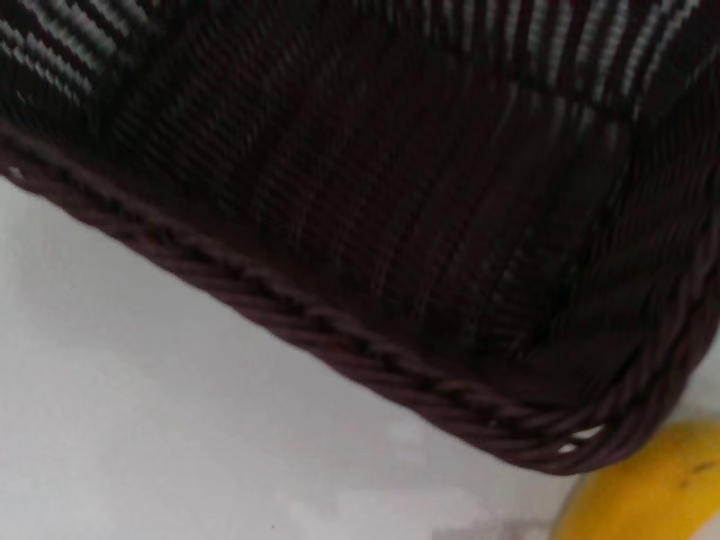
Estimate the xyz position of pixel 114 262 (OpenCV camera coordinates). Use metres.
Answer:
(-0.117, -0.004, 0.317)

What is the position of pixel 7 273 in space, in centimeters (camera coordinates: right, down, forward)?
(-16.7, 0.1, 31.9)

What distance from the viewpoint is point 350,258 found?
285 millimetres

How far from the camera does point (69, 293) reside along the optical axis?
0.315m

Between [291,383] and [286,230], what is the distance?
6.6 cm

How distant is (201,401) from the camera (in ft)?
0.968

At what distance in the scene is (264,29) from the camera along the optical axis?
321 mm

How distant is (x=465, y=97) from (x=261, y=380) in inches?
6.04

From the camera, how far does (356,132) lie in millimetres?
304

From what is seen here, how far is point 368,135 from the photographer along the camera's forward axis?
0.303 meters

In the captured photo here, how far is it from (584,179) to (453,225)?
5.8 cm

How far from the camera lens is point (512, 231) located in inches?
11.17

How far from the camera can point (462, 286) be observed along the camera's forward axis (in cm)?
27.8

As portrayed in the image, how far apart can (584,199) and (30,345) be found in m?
0.250
